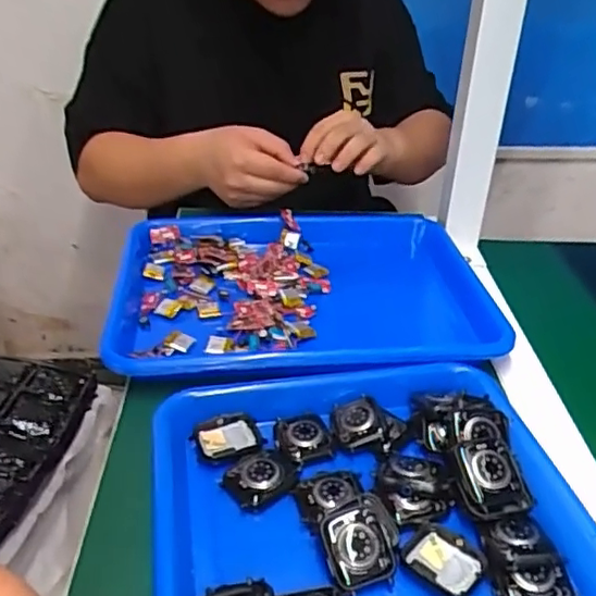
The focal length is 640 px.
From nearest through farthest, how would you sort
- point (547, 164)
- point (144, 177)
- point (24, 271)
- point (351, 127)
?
point (351, 127) < point (144, 177) < point (547, 164) < point (24, 271)

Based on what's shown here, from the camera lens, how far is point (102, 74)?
1074mm

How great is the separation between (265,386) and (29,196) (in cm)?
104.4

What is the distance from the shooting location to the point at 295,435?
1.456 feet

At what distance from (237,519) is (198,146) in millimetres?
456

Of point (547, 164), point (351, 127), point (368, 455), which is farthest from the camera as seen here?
point (547, 164)

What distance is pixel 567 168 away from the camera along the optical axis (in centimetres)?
123.2

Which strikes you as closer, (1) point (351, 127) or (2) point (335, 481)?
(2) point (335, 481)

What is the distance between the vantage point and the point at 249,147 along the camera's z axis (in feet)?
2.354

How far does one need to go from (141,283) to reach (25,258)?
893 millimetres

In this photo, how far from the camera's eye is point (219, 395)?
0.461m

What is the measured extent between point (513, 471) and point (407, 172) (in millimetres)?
531

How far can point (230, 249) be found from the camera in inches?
25.13

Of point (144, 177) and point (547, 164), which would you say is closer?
point (144, 177)

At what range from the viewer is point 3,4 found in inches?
44.61

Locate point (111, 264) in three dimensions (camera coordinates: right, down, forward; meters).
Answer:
(-0.407, -0.072, 1.392)

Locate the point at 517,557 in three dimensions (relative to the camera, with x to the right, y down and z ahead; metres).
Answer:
(0.123, 0.146, 0.358)

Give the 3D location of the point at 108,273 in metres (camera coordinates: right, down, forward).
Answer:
(-0.418, -0.054, 1.402)

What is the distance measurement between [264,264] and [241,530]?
28.5cm

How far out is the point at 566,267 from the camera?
0.749 meters

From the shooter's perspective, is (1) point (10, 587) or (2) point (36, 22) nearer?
(1) point (10, 587)

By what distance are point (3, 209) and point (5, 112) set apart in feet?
0.661

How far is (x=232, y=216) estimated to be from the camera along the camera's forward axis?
2.272 ft
